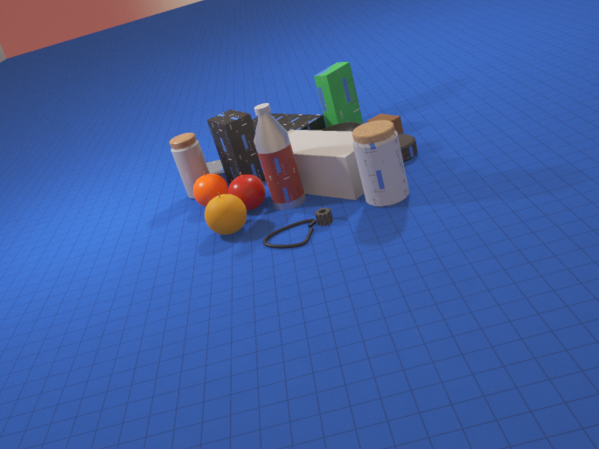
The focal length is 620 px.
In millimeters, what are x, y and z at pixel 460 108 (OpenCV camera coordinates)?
(385, -277, 1497)

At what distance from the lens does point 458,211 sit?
107.3 centimetres

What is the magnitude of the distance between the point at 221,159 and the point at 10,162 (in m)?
1.128

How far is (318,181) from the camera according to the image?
1.252 metres

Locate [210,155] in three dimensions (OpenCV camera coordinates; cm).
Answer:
(-24.0, -18.5, 167.2)

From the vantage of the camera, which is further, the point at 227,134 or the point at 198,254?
the point at 227,134

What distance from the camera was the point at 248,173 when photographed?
138.7 centimetres

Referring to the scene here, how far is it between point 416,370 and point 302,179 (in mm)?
598

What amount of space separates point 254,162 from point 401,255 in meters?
0.507

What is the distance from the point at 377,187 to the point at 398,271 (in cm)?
22.1

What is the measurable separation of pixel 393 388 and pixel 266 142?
1.938 ft

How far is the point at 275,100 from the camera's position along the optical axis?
198.1 centimetres

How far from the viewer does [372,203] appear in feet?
3.812

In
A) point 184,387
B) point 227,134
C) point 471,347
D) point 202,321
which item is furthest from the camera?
point 227,134

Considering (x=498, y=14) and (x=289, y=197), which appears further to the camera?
(x=498, y=14)

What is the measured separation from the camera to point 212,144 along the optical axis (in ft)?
5.757

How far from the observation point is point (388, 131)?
1094mm

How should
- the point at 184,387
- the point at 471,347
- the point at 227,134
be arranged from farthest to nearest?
the point at 227,134 > the point at 184,387 > the point at 471,347

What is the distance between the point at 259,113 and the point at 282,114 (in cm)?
44.2

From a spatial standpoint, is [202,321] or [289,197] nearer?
[202,321]

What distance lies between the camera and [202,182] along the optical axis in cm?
132.6

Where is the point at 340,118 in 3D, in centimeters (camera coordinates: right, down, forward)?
(10.0, -25.9, 152.1)

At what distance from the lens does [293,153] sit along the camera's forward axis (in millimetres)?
1234
